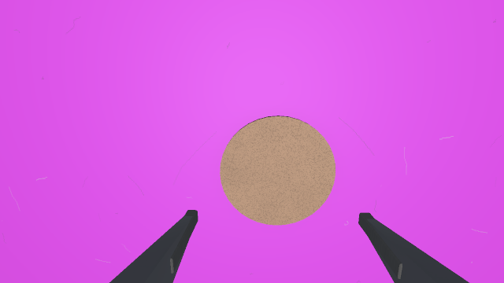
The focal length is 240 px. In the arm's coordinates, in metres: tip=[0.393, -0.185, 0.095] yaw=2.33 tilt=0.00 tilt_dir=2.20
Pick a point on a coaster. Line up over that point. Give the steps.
Coaster: pixel (277, 170)
Going straight down, the gripper lands at: (272, 184)
Gap right in the image: about 0.003 m
Gap up in the image: about 0.011 m
Image right, in the arm's axes = (cos(yaw), sin(yaw)) = (cos(2.33), sin(2.33)) = (-0.688, 0.725)
Image up, in the arm's axes = (-sin(yaw), cos(yaw)) = (-0.725, -0.688)
Move = gap right * image right + gap up * image up = 0.003 * (-0.688, 0.725) + 0.011 * (-0.725, -0.688) = (-0.010, -0.005) m
New position = tip + move = (0.393, -0.185) + (-0.010, -0.005) = (0.383, -0.190) m
Length of the move = sqrt((-0.010)^2 + (-0.005)^2) = 0.011 m
Lined up before moving (within 0.02 m)? 0.011 < 0.02, so yes
